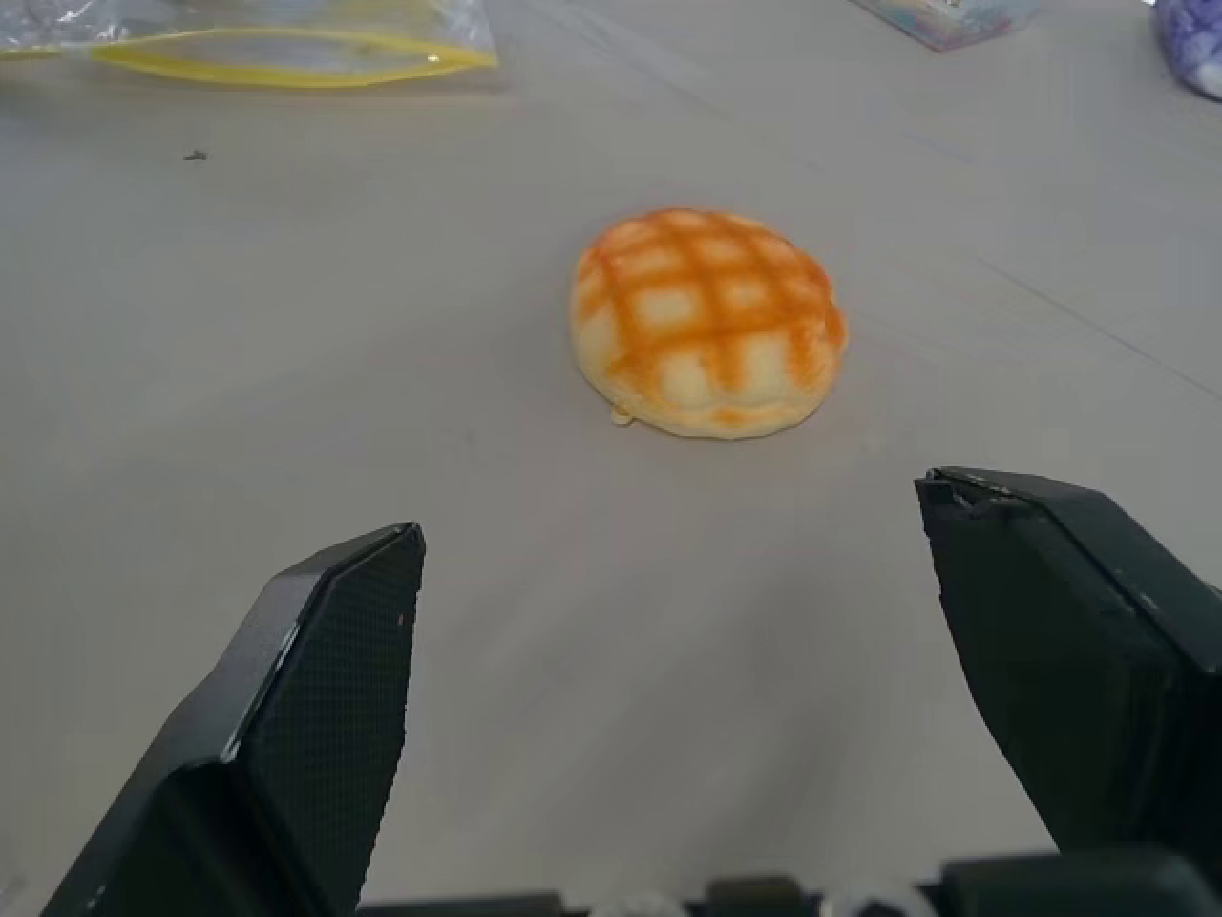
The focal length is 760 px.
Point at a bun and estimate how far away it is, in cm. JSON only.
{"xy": [709, 319], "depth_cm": 21.1}
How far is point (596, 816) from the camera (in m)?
0.14
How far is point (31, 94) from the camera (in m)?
0.27
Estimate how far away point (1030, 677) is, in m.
0.08
